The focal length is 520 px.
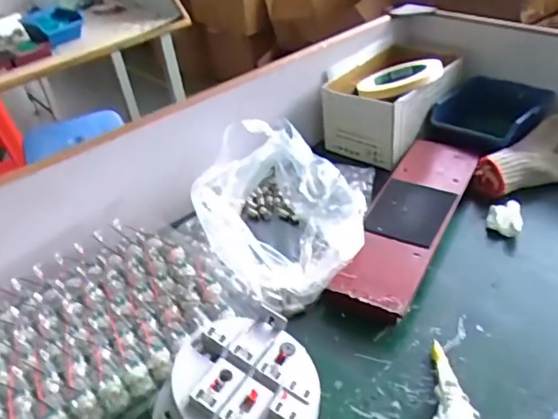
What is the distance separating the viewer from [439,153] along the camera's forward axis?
65.4 centimetres

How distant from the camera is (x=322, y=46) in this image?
0.71 m

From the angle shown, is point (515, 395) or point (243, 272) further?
point (243, 272)

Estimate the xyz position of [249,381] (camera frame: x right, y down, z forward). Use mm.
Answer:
(-21, 120, 364)

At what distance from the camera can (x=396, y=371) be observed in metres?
0.44

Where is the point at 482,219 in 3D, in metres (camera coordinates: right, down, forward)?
(0.227, 0.011, 0.581)

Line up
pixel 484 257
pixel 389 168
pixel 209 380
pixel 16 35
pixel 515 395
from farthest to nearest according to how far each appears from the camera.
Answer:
pixel 16 35
pixel 389 168
pixel 484 257
pixel 515 395
pixel 209 380

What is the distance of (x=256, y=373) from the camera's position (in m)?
0.37

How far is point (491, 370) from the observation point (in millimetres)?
435

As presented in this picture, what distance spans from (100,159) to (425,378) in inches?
14.66

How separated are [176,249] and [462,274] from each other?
0.958 feet

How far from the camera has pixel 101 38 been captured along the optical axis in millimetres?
1249

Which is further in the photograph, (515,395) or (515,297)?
(515,297)

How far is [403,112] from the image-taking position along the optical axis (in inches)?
25.27

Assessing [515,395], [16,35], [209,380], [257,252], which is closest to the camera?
[209,380]

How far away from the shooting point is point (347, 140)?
0.70 meters

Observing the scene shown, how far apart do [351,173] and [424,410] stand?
12.24 inches

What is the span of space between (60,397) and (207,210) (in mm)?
204

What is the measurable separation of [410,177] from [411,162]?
0.02 metres

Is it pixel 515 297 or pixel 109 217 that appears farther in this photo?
pixel 109 217

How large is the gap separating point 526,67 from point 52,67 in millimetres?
928

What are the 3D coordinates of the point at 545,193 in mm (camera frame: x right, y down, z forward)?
(311, -18, 610)

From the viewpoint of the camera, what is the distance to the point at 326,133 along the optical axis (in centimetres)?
71.1
